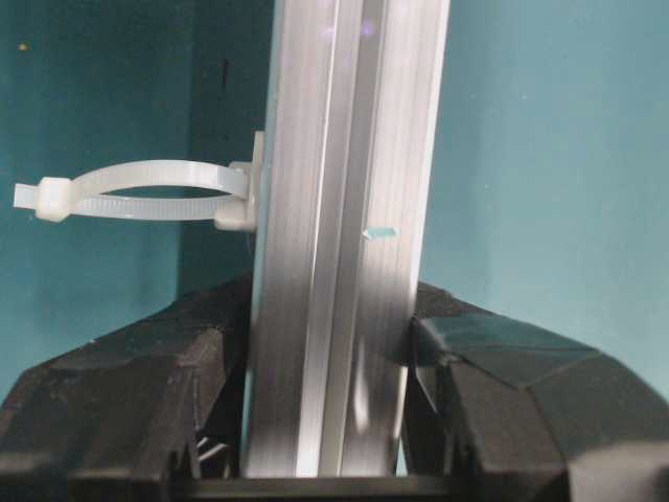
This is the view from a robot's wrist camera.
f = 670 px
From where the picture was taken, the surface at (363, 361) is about 4.8 in away.
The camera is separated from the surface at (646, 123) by 7.1 in.
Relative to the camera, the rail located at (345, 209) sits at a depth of 4.7 in.
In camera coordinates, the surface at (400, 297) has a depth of 4.8 in.
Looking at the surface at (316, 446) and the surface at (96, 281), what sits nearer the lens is the surface at (316, 446).
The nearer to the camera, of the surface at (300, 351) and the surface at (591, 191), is the surface at (300, 351).
